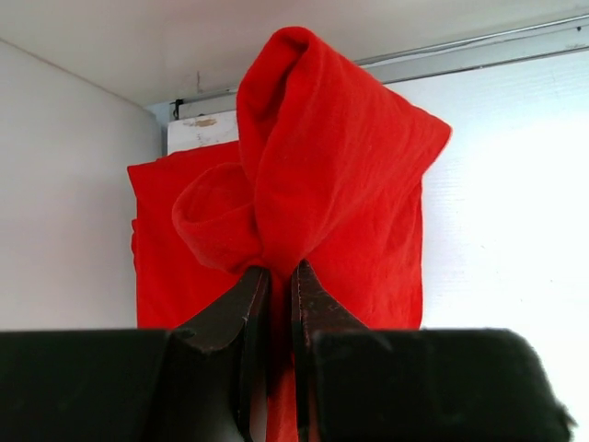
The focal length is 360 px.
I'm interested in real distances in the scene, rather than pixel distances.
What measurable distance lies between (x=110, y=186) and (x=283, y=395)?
433 mm

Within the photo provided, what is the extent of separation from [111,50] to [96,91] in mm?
98

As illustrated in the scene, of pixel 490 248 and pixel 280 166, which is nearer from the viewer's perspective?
pixel 280 166

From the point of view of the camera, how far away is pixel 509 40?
35.7 cm

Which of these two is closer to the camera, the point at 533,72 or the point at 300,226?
the point at 300,226

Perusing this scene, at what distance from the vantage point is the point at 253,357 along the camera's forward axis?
0.069 m

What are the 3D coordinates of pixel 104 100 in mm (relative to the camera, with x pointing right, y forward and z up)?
(-251, 464, 163)

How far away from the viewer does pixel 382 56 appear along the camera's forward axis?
0.403 m

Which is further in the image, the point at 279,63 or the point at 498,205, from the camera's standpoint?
the point at 498,205

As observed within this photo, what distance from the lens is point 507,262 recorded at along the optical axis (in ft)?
1.113

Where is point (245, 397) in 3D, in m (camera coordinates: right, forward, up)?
(-0.009, 0.061, -0.029)

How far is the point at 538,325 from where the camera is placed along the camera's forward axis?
1.075ft

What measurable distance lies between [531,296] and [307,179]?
29.0 centimetres

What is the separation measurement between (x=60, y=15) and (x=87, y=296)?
287mm

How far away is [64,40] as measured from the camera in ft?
1.164

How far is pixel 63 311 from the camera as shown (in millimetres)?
385

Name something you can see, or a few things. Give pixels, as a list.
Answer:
- red t-shirt (342, 157)

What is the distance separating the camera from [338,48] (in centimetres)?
38.8
